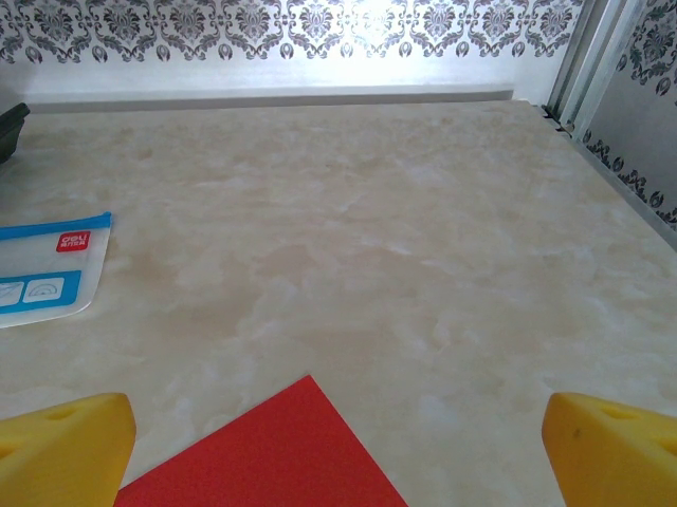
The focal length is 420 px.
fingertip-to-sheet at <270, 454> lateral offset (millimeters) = 29 to the left
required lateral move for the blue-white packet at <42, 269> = left
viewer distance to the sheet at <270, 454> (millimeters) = 175
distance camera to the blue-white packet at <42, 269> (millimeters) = 244
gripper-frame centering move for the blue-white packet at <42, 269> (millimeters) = 175 to the left; 40 down
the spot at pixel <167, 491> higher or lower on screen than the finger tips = lower
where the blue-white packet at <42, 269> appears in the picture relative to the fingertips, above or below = above
